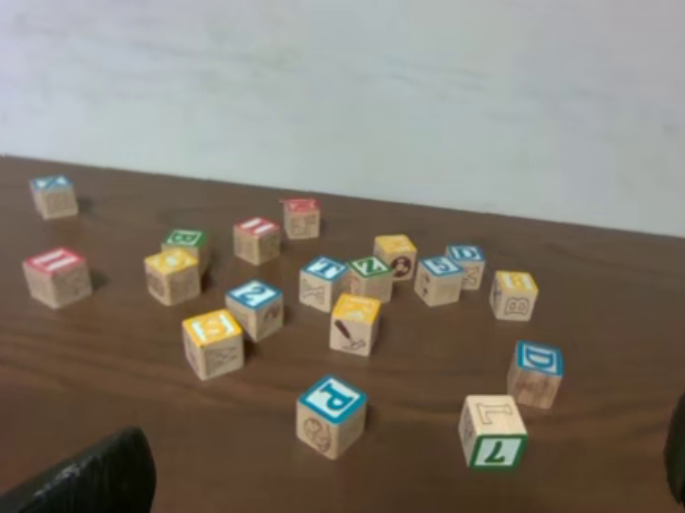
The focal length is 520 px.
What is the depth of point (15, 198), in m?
0.516
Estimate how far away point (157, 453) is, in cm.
28.6
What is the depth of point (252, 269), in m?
0.457
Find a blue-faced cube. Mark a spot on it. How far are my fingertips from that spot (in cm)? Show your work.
Where the fingertips would meet: at (403, 470), depth: about 9.5 cm
Blue-faced cube: at (334, 402), depth: about 29.3 cm
Forward = object depth - fingertip depth = 29.3 - 9.5 = 19.8 cm
Right of the fingertips: about -4.0 cm
Down from the fingertips: about 3.4 cm
Total distance = sqrt(forward^2 + right^2 + down^2) = sqrt(19.8^2 + (-4.0)^2 + 3.4^2) = 20.5 cm
